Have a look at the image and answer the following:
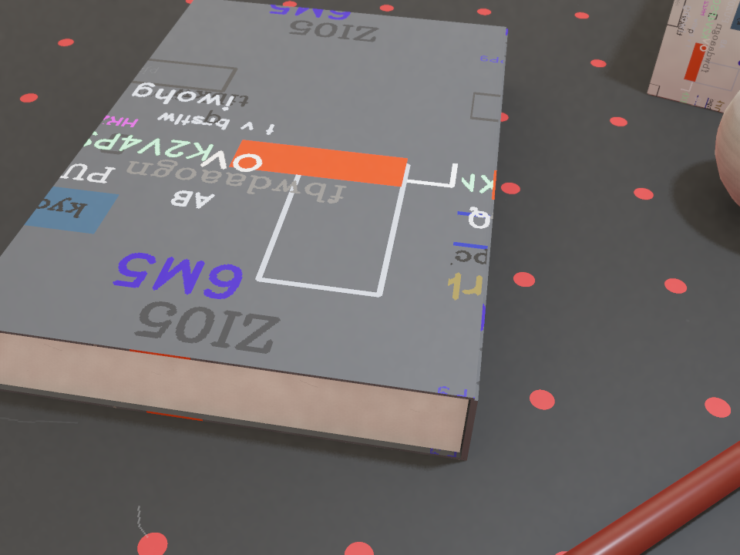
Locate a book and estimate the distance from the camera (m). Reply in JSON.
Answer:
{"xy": [275, 232], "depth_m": 0.276}

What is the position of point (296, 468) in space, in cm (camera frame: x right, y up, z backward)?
(-2.2, -5.8, -24.3)

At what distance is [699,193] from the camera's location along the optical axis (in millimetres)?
349

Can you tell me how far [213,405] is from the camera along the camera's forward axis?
251 millimetres

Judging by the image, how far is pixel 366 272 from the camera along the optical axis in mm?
262

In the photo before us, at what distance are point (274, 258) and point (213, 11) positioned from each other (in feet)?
0.616

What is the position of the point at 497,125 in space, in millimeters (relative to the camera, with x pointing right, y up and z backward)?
(52, 62, -328)

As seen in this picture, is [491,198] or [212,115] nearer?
[491,198]

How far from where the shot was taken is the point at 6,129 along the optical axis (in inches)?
14.66

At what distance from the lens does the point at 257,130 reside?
1.054 feet

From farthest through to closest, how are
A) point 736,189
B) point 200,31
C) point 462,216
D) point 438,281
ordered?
point 200,31, point 736,189, point 462,216, point 438,281

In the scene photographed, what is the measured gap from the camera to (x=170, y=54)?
0.365 m

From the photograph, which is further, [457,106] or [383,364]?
[457,106]

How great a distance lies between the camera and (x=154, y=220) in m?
0.279

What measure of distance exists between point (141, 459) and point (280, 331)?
0.189 feet

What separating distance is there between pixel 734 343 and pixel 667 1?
0.287 metres

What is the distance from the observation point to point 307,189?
0.294 m

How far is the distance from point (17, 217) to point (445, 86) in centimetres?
18.8
